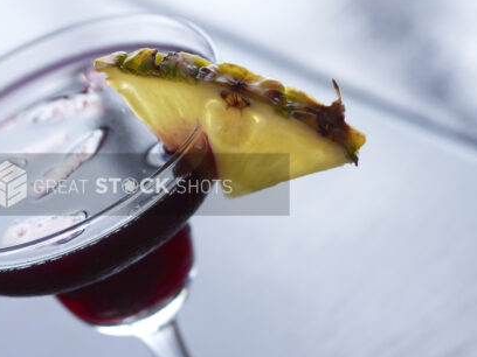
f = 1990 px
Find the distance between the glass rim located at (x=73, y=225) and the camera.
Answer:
58.0 cm
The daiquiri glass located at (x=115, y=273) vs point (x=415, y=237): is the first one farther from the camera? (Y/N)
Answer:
N
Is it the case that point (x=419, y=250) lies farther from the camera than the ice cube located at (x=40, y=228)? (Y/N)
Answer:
Y
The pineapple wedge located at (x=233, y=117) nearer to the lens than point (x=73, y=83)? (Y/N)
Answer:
Y
